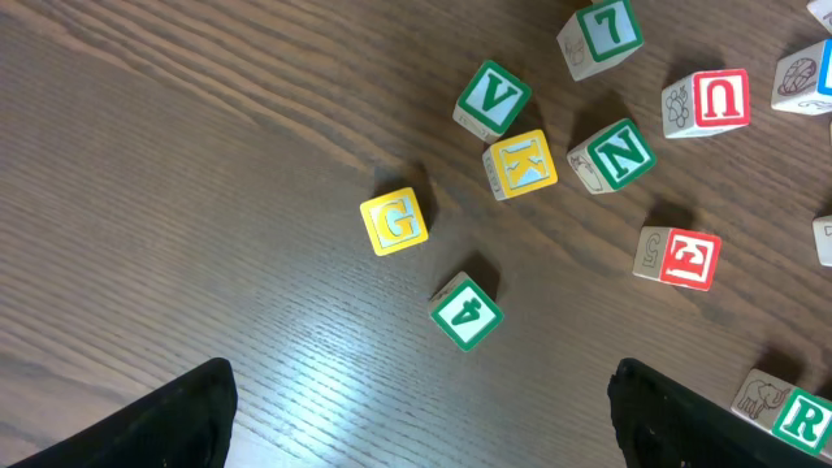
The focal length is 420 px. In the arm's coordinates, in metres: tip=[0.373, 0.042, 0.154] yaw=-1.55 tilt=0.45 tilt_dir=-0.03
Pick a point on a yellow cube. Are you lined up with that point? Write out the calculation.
Yellow cube: at (391, 213)
Going straight down, the gripper lands at: (410, 288)
Gap right in the picture ≈ -0.011 m
Gap up in the picture ≈ 0.043 m
Picture right, in the arm's axes = (cos(yaw), sin(yaw)) = (cos(-1.55), sin(-1.55)) = (0.021, -1.000)
Picture up, in the arm's axes = (-sin(yaw), cos(yaw)) = (1.000, 0.021)
Move = gap right × picture right + gap up × picture up = -0.011 × (0.021, -1.000) + 0.043 × (1.000, 0.021) = (0.043, 0.012) m
Goal = tip + move = (0.373, 0.042) + (0.043, 0.012) = (0.416, 0.054) m
Distance to move = √(0.043² + 0.012²) = 0.045 m
Lined up (within 0.02 m)? 0.045 ≥ 0.02, so no
